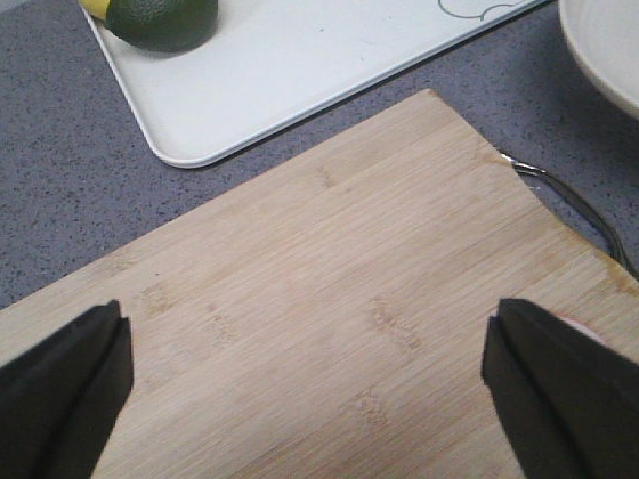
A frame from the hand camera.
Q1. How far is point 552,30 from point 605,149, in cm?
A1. About 11.5cm apart.

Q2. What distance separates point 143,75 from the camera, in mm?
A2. Close to 434mm.

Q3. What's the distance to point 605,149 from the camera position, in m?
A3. Looks like 0.354m.

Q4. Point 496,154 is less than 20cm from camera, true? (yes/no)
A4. No.

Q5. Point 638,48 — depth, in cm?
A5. I'd estimate 35.8cm.

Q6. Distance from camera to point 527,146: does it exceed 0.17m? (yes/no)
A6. Yes.

